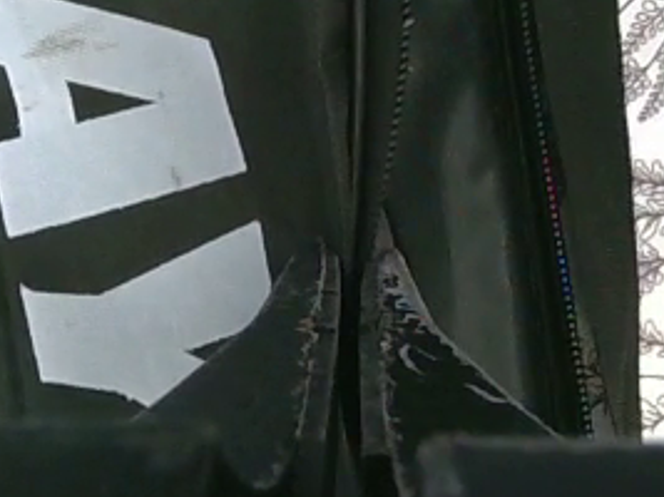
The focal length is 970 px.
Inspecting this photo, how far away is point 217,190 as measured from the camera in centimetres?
16.9

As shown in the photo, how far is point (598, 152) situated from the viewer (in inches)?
7.03

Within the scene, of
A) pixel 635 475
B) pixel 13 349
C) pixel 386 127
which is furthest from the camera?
pixel 13 349

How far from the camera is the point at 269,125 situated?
6.49 inches

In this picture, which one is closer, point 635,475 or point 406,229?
point 635,475

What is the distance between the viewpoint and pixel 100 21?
0.167 meters

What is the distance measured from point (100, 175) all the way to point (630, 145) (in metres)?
0.098

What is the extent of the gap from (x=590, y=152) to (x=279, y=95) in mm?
59

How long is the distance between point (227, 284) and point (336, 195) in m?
0.026

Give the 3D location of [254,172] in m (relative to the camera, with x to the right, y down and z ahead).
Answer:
(-0.013, -0.013, 0.167)

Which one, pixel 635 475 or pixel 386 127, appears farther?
pixel 386 127

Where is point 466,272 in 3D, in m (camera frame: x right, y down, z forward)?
(0.023, 0.004, 0.170)

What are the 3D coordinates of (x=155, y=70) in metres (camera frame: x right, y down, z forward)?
(-0.031, -0.031, 0.167)

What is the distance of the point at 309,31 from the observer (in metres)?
0.160

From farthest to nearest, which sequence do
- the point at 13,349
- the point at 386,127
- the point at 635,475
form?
the point at 13,349, the point at 386,127, the point at 635,475

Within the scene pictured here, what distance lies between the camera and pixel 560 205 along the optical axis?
176mm

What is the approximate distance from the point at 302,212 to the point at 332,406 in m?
0.079

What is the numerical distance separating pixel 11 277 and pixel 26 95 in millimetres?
33

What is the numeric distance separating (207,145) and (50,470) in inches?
5.38

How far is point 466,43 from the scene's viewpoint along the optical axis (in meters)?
0.167

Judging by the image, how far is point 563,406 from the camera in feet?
0.591

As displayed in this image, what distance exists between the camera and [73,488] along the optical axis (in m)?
0.034
